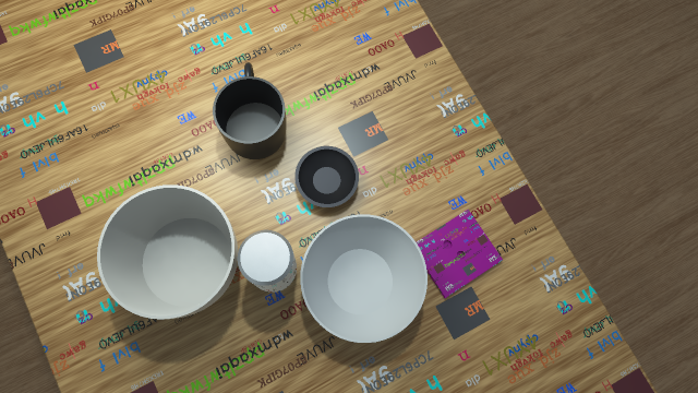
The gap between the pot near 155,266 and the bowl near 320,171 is 10.7 cm.
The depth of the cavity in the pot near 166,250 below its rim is 10.9 cm.
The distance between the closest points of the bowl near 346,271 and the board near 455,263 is 3.1 cm.
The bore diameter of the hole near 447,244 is 1.3 cm.
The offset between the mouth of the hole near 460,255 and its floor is 0.6 cm.
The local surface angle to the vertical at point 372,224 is 22°.
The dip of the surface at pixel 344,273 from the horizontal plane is 0°.
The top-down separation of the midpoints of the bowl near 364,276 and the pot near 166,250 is 24.0 cm.
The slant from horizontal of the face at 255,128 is 0°.
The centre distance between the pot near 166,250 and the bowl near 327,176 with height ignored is 22.5 cm.
